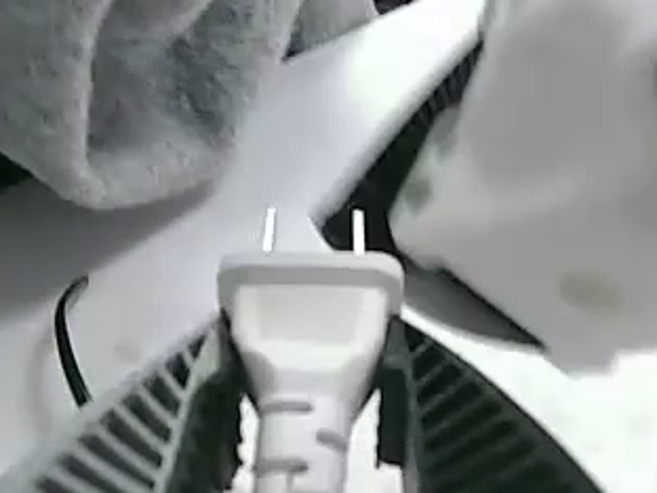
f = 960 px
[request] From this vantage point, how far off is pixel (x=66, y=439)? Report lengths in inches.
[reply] 4.0 inches
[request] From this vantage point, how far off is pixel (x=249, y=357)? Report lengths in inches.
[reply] 4.8 inches
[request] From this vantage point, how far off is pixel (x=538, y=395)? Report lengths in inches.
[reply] 11.4 inches
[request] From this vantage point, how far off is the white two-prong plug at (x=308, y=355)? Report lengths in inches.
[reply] 4.8 inches
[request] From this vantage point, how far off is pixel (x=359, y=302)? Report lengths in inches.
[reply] 5.0 inches
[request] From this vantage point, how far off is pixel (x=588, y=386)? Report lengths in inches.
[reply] 11.4 inches
